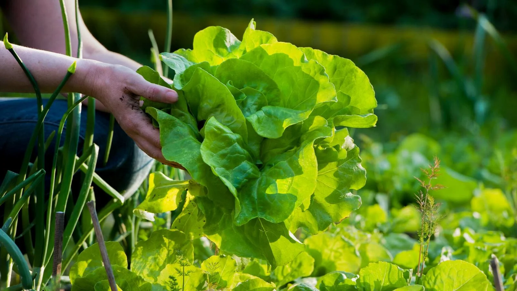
Who is nearer to the camera, the spot at pixel (5, 111) or the bright green plant at (261, 140)? Reply in plain English. The bright green plant at (261, 140) is nearer.
Quick one: depth of the dill sprout at (428, 211)? Reply in plain English. Around 109 cm.
How far back from the lens is the spot at pixel (365, 105)? Reply in plain English. Depth: 107 cm.
Say the depth of the spot at pixel (299, 103). Reply in plain English. Its depth is about 103 cm.
